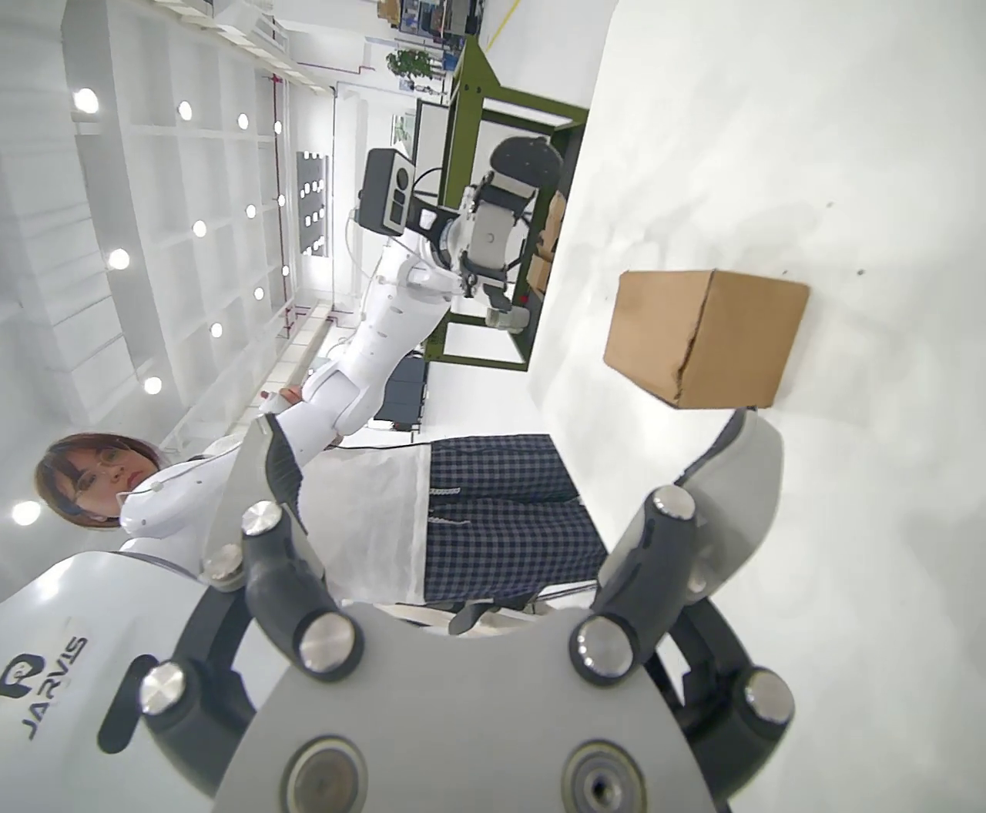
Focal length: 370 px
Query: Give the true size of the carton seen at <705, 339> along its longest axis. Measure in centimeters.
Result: 12.5 centimeters
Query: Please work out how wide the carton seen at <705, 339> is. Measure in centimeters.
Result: 8.5 centimeters
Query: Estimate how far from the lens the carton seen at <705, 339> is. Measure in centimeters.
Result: 21.7 centimeters
